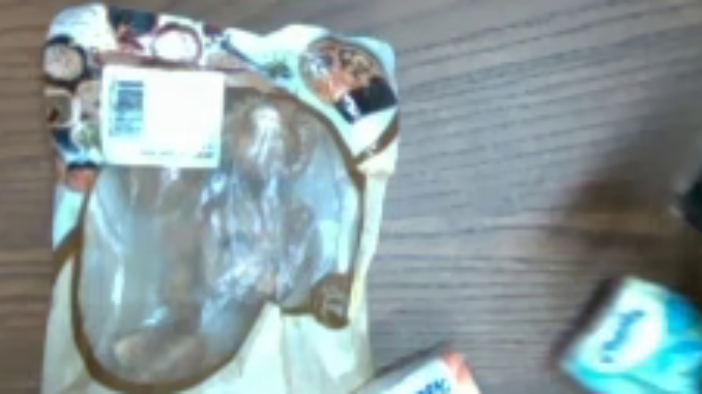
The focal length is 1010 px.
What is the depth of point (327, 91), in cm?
42.7
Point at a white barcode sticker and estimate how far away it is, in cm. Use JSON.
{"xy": [159, 100], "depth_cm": 41.0}
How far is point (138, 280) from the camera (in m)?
0.41
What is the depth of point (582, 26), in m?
0.46
